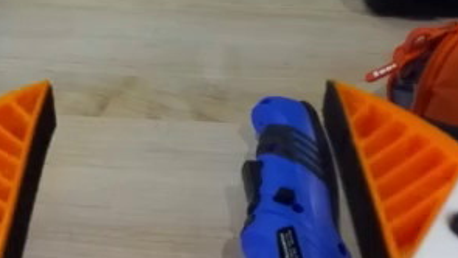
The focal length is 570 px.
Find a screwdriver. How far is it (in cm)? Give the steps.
Position in the image: (295, 224)
Endpoints: (241, 230), (339, 230)
Apparent span = 339 - 241 = 98 px
True span ≈ 5.0 cm
Depth = focal length · true span / apparent span = 570 · 5.0 / 98 = 29.1 cm
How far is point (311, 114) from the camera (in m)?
0.358
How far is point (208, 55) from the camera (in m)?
0.457
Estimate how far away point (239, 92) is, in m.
0.422
